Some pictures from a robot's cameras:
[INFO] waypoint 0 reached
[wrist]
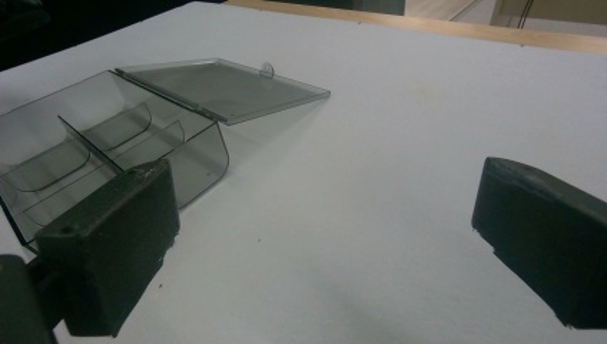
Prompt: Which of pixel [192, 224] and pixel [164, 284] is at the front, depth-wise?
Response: pixel [164, 284]

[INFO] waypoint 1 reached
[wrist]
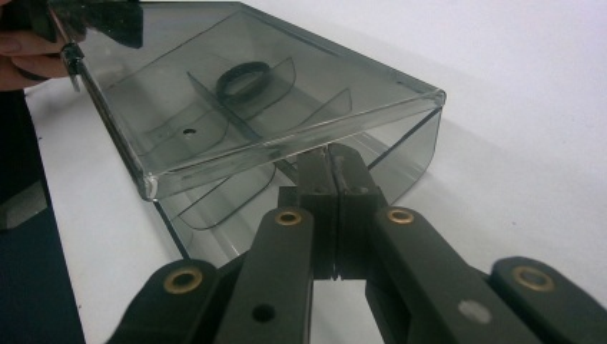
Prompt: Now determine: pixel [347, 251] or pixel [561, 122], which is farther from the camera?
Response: pixel [561, 122]

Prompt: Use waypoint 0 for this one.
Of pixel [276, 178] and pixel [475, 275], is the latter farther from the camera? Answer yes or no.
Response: no

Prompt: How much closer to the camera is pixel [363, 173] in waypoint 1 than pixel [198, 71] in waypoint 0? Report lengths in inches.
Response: 11.5

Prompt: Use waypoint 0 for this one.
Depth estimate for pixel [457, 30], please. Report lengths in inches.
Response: 15.9

